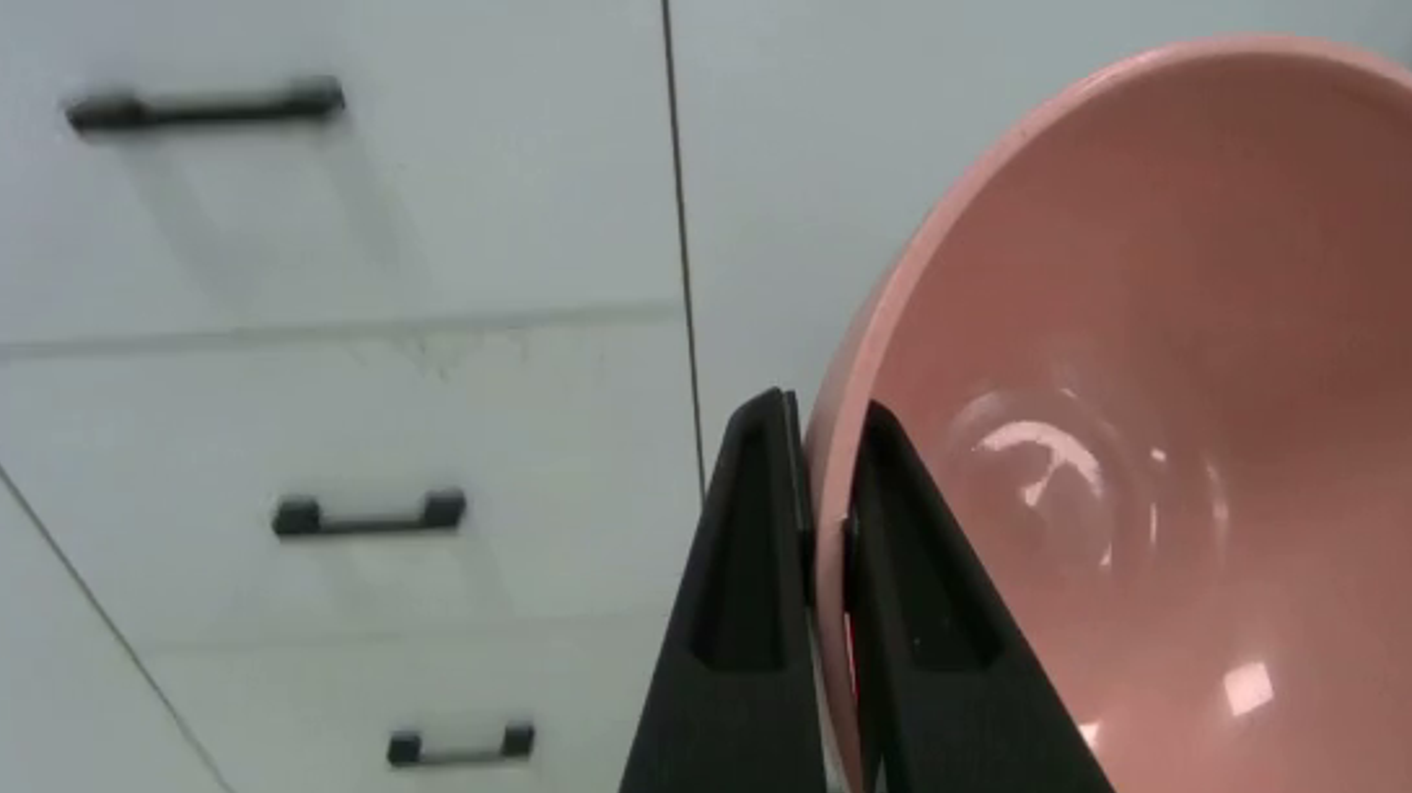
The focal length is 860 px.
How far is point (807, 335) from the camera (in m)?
0.44
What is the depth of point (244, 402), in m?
0.44
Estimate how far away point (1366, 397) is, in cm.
16.7
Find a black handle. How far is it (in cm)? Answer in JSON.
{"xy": [115, 112], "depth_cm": 33.7}
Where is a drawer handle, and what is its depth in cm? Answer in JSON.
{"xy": [299, 517], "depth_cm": 47.4}
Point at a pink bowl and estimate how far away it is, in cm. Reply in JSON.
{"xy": [1213, 343], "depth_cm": 17.0}
